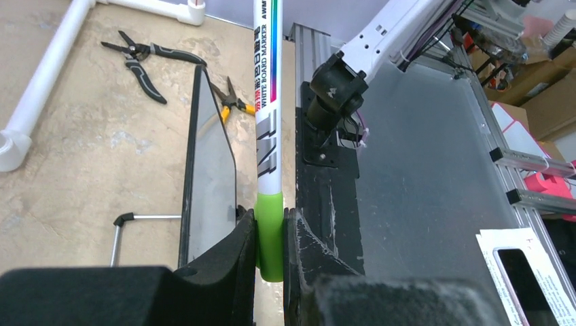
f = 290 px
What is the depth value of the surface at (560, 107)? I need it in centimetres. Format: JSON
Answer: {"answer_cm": 190.5}
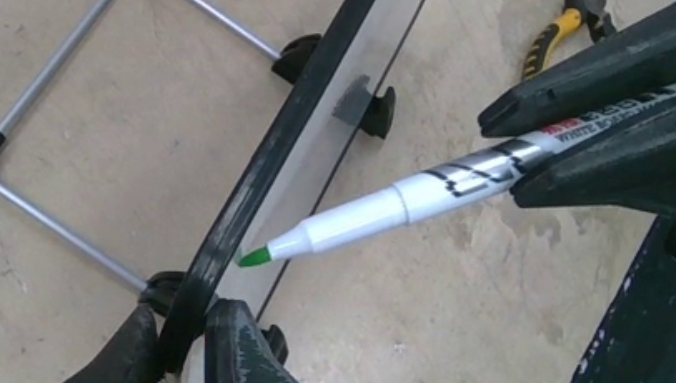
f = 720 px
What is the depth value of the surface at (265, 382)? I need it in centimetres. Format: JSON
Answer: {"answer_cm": 9.8}
